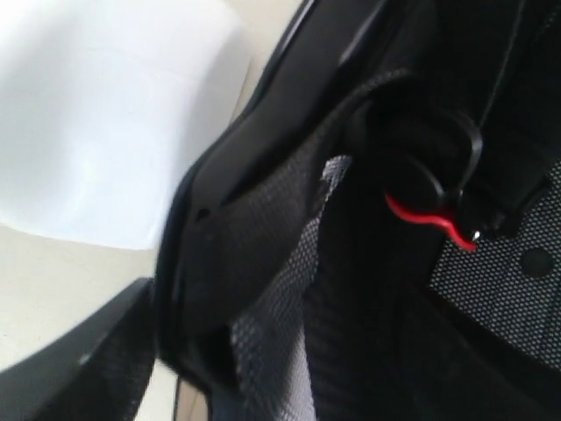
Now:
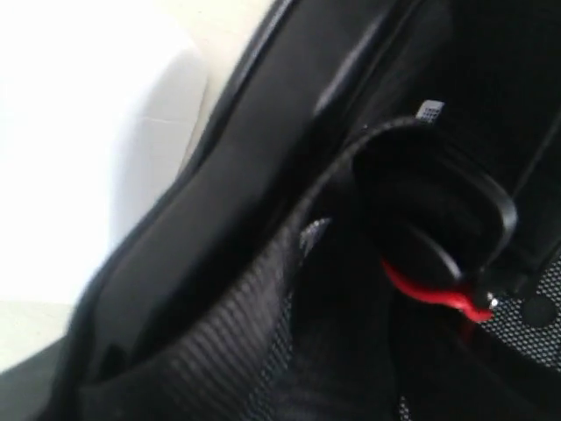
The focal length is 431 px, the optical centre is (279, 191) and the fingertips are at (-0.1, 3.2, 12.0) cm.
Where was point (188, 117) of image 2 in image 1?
[236, 90]
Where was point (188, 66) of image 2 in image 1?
[239, 43]
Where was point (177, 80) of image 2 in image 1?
[230, 54]
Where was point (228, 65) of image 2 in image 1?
[270, 46]
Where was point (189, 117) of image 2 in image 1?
[237, 89]
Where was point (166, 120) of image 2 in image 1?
[217, 90]
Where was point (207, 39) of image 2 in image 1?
[253, 23]
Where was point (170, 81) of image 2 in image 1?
[225, 54]
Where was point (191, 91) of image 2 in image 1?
[239, 66]
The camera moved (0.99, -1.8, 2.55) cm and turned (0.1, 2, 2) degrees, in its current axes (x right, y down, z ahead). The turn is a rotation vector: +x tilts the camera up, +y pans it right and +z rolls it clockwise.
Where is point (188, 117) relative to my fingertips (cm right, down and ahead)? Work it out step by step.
In image 1: (236, 90)
Lens distortion: small
Corrected for the turn = (236, 90) rotated by (-0.1, -2, -2) degrees = (217, 92)
Parallax in x = 217 − 188 = 29 px
Pixels from centre = 217 − 279 = -62 px
Depth = (focal length × move right − pixels from centre × move ahead) ÷ parallax = (431 × 0.99 − (-62) × 2.55) ÷ 29 = (426.69 − (-158.1)) ÷ 29 = 584.79 ÷ 29 = 20.2 cm
Right of the camera = (x − centre x) × depth ÷ focal length = (188 − 279) × 20.2 ÷ 431 = -4.3 cm
Down from the camera = (y − centre y) × depth ÷ focal length = (117 − 191) × 20.2 ÷ 431 = -3.5 cm
From the fingertips = (right, down, depth) − fingertips = (-4.3, -3.5, 20.2) − (-0.1, 3.2, 12.0) = (-4.2, -6.7, 8.2) cm
If I closed now, would that point be between the fingertips? no
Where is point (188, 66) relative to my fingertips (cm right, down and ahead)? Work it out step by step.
In image 1: (239, 43)
Lens distortion: small
Corrected for the turn = (239, 43) rotated by (-0.1, -2, -2) degrees = (219, 45)
Parallax in x = 219 − 188 = 31 px
Pixels from centre = 219 − 279 = -60 px
Depth = (focal length × move right − pixels from centre × move ahead) ÷ parallax = (431 × 0.99 − (-60) × 2.55) ÷ 31 = (426.69 − (-153)) ÷ 31 = 579.69 ÷ 31 = 18.7 cm
Right of the camera = (x − centre x) × depth ÷ focal length = (188 − 279) × 18.7 ÷ 431 = -3.9 cm
Down from the camera = (y − centre y) × depth ÷ focal length = (66 − 191) × 18.7 ÷ 431 = -5.4 cm
From the fingertips = (right, down, depth) − fingertips = (-3.9, -5.4, 18.7) − (-0.1, 3.2, 12.0) = (-3.8, -8.6, 6.7) cm
If I closed now, would that point be between the fingertips? no
